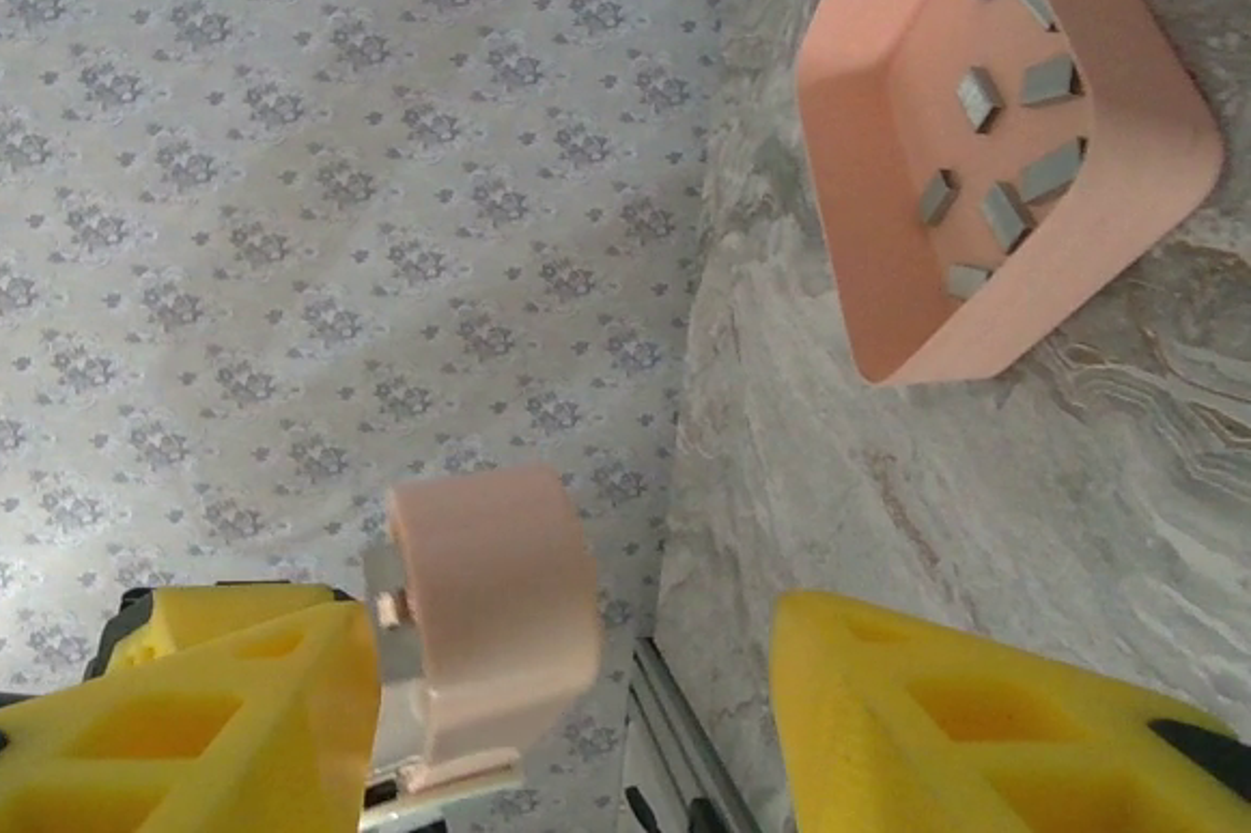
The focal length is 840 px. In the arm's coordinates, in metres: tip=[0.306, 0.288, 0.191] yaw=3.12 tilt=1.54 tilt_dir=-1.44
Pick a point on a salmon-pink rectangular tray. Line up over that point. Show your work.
Salmon-pink rectangular tray: pixel (894, 35)
Going straight down, the gripper lands: right of the image
Error right in the image ~ 0.001 m
Error up in the image ~ 0.322 m
Image right, in the arm's axes = (cos(yaw), sin(yaw)) = (cos(3.12), sin(3.12)) = (-1.000, 0.022)
Image up, in the arm's axes = (-sin(yaw), cos(yaw)) = (-0.022, -1.000)
Move = error right * image right + error up * image up = 0.001 * (-1.000, 0.022) + 0.322 * (-0.022, -1.000) = (-0.008, -0.322) m
New position = tip + move = (0.306, 0.288) + (-0.008, -0.322) = (0.298, -0.034) m
Distance to move = sqrt((-0.008)**2 + (-0.322)**2) = 0.322 m
Lined up before the move (within 0.02 m)? 0.322 >= 0.02, so no
